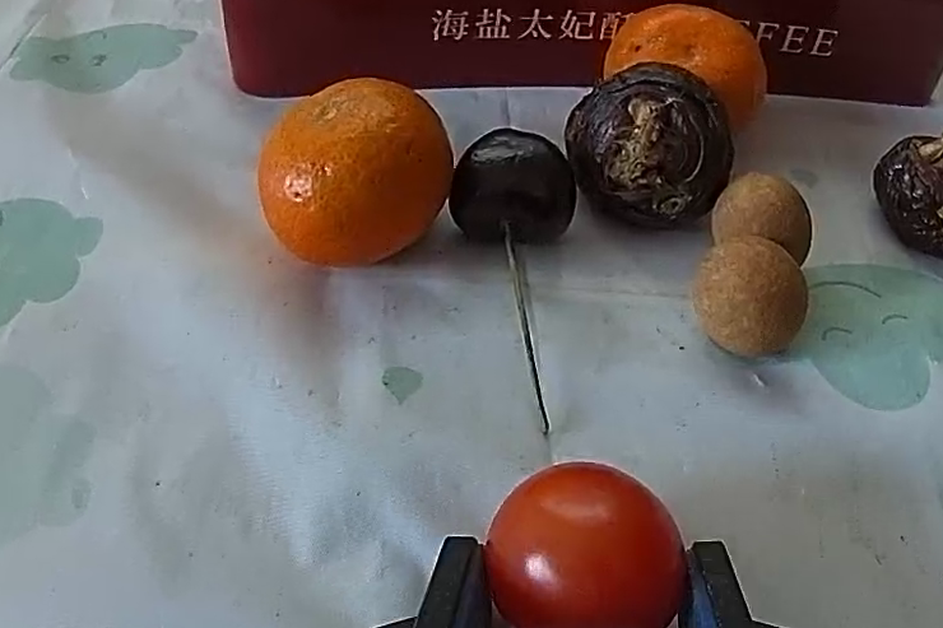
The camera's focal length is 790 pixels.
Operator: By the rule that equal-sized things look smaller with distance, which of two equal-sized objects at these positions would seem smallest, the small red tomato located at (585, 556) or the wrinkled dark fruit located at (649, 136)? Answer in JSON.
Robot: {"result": "the wrinkled dark fruit"}
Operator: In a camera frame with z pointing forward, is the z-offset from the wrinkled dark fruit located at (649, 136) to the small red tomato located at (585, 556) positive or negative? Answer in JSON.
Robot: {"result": "negative"}
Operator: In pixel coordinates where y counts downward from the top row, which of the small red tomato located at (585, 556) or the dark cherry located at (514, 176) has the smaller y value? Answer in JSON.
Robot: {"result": "the dark cherry"}
